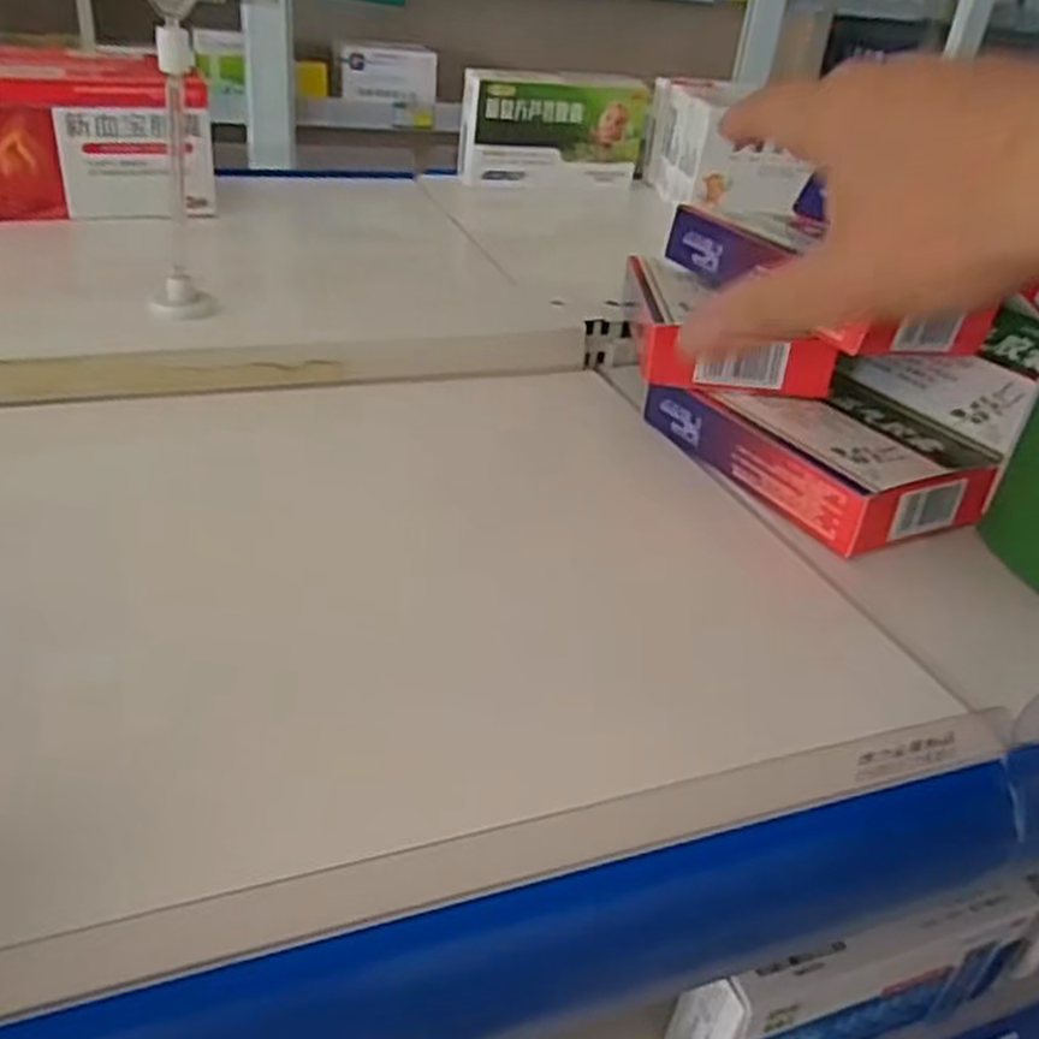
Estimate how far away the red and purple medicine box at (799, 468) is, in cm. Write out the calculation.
Endpoints: (650, 385), (932, 534)
True size ≈ 13.0 cm
Apparent size = √((932 - 650)² + (534 - 385)²) = 319 px
Focal length ≈ 940 px
Distance = focal length · true size / apparent size = 940 · 13.0 / 319 = 38.3 cm
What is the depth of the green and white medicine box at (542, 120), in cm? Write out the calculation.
Endpoints: (459, 124), (644, 134)
True size ≈ 14.1 cm
Apparent size = √((644 - 459)² + (134 - 124)²) = 185 px
Distance = focal length · true size / apparent size = 940 · 14.1 / 185 = 71.6 cm
